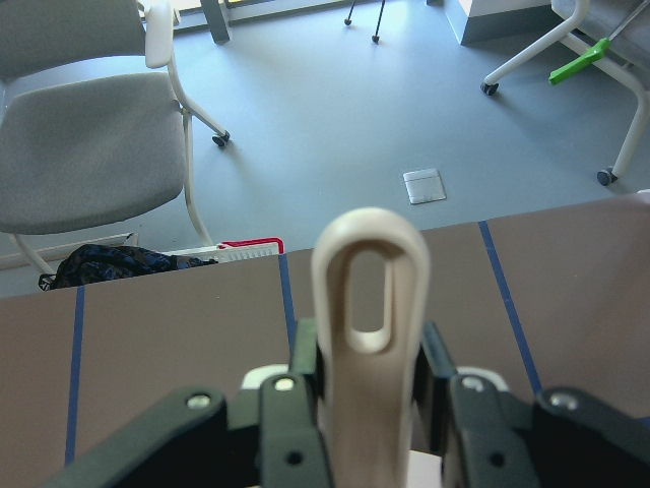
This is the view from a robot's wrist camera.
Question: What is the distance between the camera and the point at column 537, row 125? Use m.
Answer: 1.537

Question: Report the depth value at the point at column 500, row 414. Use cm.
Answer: 9.3

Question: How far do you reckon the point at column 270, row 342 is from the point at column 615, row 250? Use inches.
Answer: 15.6

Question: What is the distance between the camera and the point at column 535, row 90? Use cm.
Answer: 160.7

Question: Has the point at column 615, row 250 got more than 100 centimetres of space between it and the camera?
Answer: no

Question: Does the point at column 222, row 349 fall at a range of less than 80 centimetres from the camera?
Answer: yes

